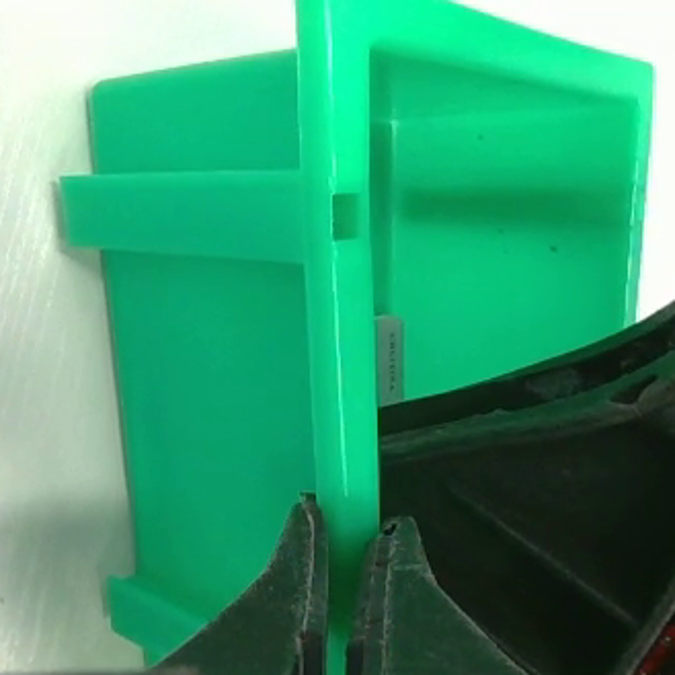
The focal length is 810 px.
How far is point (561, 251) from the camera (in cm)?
22.3
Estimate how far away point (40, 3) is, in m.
0.154
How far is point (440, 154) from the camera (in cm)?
22.3
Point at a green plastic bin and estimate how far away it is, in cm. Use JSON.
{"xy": [360, 218], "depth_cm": 12.2}
